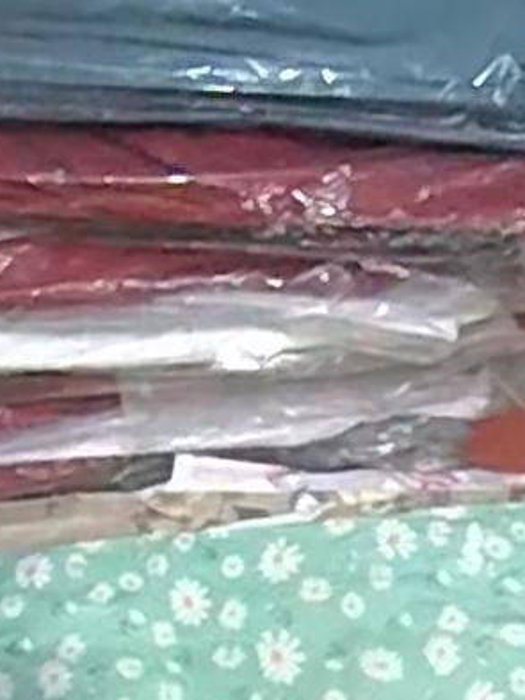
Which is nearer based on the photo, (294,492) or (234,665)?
(234,665)

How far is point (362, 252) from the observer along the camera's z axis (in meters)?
0.456

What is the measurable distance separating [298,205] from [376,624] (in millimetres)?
161

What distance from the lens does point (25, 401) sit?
1.622ft

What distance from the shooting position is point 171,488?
1.664ft

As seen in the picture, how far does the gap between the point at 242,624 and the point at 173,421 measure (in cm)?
8.9

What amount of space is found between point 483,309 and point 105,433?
0.162 meters

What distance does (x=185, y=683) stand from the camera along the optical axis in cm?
44.9

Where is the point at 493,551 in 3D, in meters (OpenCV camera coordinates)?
(0.089, 0.078, 0.482)

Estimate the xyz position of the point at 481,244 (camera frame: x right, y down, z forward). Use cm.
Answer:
(8.0, -3.9, 45.6)

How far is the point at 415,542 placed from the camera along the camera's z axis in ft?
1.583

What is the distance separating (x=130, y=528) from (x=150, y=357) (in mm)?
74

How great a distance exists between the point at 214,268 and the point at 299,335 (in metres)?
0.045

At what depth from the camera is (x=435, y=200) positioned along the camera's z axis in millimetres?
460

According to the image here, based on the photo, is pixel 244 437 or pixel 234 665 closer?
pixel 234 665

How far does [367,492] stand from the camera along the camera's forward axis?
50.1cm

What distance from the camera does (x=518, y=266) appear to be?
477 millimetres

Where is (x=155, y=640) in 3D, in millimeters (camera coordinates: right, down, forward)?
(-41, 112, 459)

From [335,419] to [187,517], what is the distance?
7.4 centimetres

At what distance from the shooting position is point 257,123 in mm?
457
